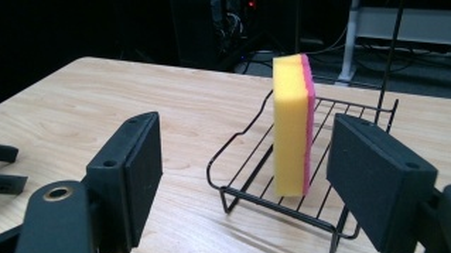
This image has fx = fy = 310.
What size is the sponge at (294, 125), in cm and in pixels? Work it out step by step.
Physical span ≈ 12.5 cm
Edge pixels: (294, 55), (294, 195)
Span in pixels = 195 - 55 = 140 px
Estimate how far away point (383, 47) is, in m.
1.85
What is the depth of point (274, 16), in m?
1.97
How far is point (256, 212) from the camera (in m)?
0.32
